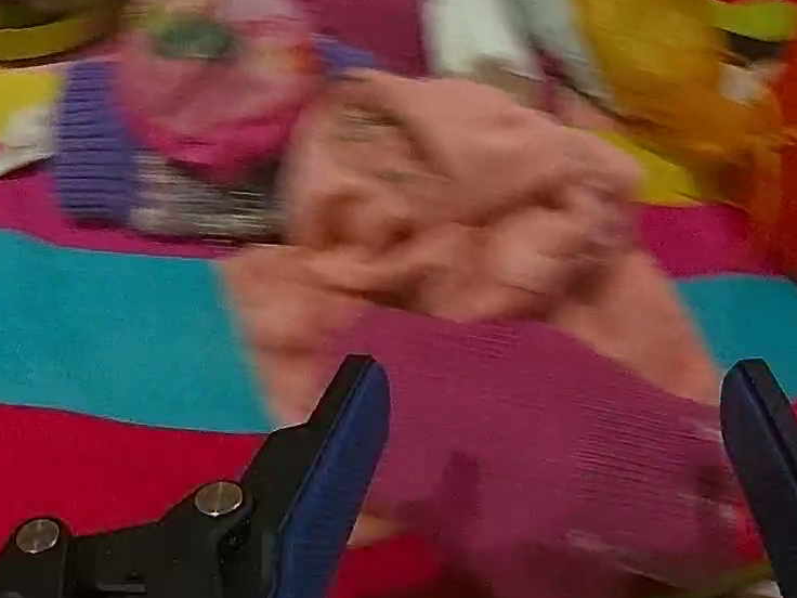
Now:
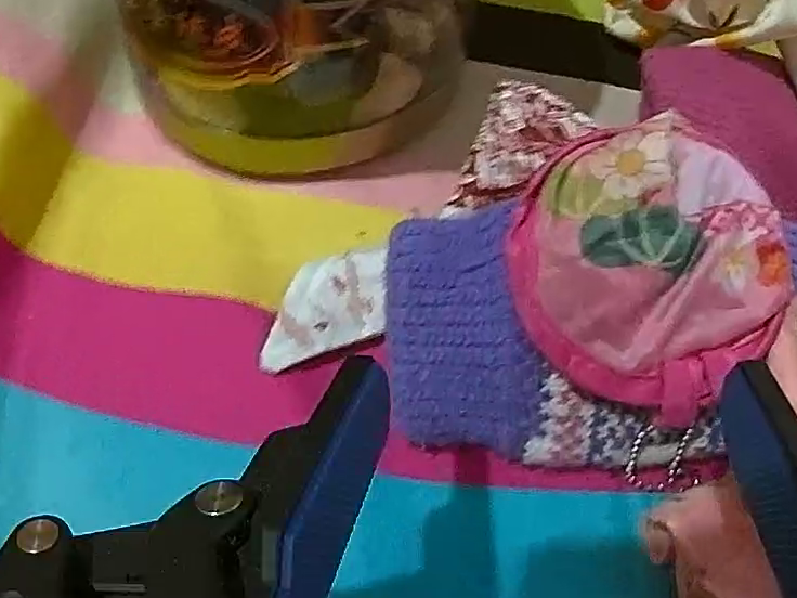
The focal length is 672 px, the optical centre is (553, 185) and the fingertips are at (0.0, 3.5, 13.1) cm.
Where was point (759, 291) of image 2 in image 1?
[288, 79]
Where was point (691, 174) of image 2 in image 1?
out of view
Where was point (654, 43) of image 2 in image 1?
out of view
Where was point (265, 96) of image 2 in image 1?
[8, 1]
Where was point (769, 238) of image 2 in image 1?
[304, 44]
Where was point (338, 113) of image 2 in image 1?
[55, 9]
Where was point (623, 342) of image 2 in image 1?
[178, 114]
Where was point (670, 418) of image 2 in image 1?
[222, 176]
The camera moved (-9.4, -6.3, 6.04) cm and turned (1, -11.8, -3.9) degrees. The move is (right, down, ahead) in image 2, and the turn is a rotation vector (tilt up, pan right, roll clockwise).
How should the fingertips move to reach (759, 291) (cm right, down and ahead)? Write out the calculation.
Same point in image 1: (288, 79)
Lens distortion: too large to triangulate
Estimated depth ≈ 16.4 cm
Right of the camera ≈ 5.2 cm
Down from the camera ≈ 2.7 cm
From the fingertips = (right, down, depth) - fingertips = (5.2, 2.7, 16.4) - (0.0, 3.5, 13.1) = (5.2, -0.8, 3.3) cm
Would closing now pinch that exact spot? no
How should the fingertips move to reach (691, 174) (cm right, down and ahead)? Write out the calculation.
Same point in image 1: out of view, so can't triangulate
Estimated depth ≈ 16.0 cm
Right of the camera = (x - centre x) · depth / focal length = (691 - 553) · 16.0 / 672 = 3.3 cm
Down from the camera = (y - centre y) · depth / focal length = (174 - 185) · 16.0 / 672 = -0.3 cm
From the fingertips = (right, down, depth) - fingertips = (3.3, -0.3, 16.0) - (0.0, 3.5, 13.1) = (3.3, -3.8, 2.9) cm
Would closing now pinch that exact spot? no
